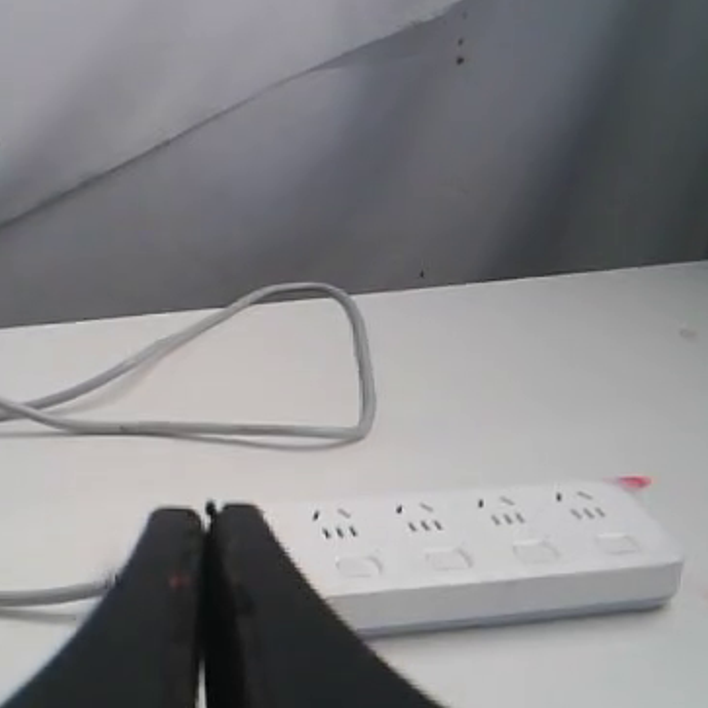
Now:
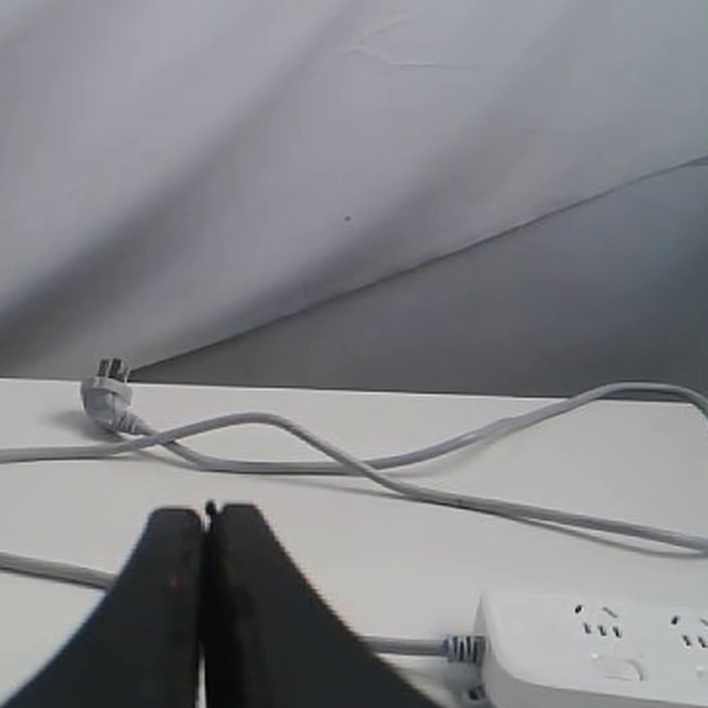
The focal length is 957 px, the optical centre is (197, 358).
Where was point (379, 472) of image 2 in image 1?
[41, 412]
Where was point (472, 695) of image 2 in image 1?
hidden
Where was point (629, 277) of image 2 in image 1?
[275, 181]
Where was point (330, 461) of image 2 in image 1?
out of view
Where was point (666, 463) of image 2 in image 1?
[310, 359]
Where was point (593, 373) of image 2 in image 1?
[255, 276]
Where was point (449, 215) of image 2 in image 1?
[100, 133]
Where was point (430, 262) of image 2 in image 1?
[87, 182]
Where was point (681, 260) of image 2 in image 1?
[318, 161]
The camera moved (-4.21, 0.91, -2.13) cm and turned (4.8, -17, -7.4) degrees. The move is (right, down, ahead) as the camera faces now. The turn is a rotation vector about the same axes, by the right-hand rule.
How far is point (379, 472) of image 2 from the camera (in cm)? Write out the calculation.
Same point in image 1: (41, 412)
Lens distortion: small
Corrected for the turn = (41, 412) rotated by (-4.8, 17, 7.4) degrees = (315, 491)
Parallax in x = 315 - 379 = -64 px
Pixels from centre = 315 - 197 = 118 px
Depth = (focal length * move right - pixels from centre * move ahead) / parallax = (957 * (-4.21) - 118 * (-2.13)) / (-64) = (-4028.97 - (-251.34)) / (-64) = -3777.63 / (-64) = 59.0 cm
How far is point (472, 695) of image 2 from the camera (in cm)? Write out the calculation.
Same point in image 1: hidden, so can't triangulate
Depth ≈ 41.6 cm
